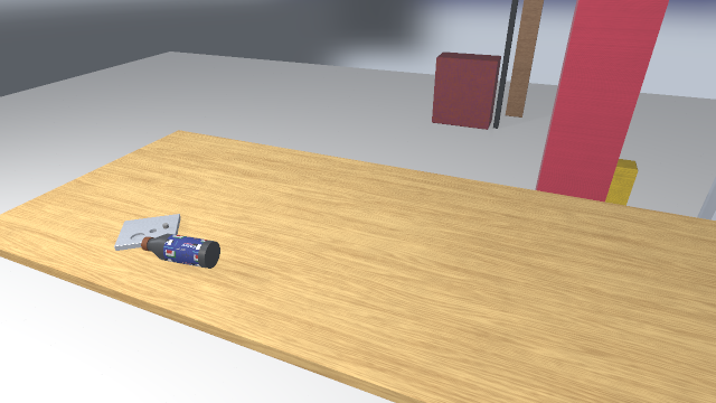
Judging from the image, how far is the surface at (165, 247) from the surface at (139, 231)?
0.16 m

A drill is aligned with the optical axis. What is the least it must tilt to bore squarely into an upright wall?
30 deg

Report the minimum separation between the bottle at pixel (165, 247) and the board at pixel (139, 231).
0.02 m

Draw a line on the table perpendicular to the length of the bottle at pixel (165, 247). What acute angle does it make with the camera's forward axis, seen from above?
15 deg

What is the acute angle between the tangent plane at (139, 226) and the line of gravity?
90 deg

